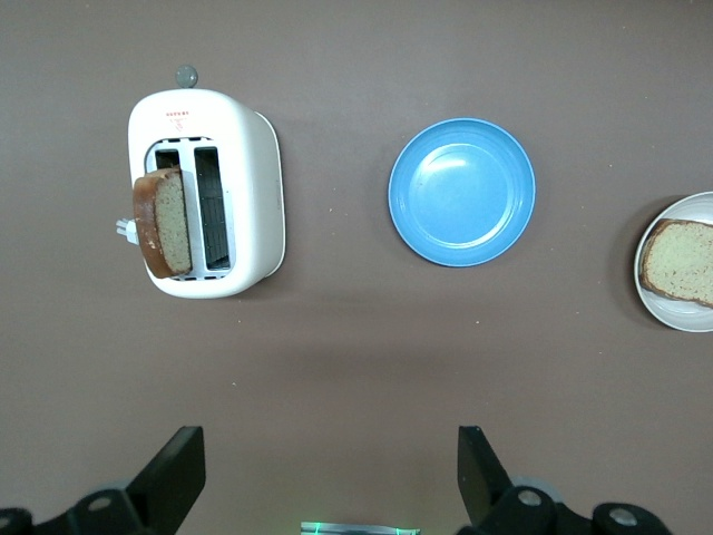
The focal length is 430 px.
Imagine wiping the image blank with a sideways stroke beginning at the right border. Does the toaster vanish ahead of the centre point? No
If a hook dragged the toaster horizontally until it reached the nearer side edge of the picture, would it move left or right? Left
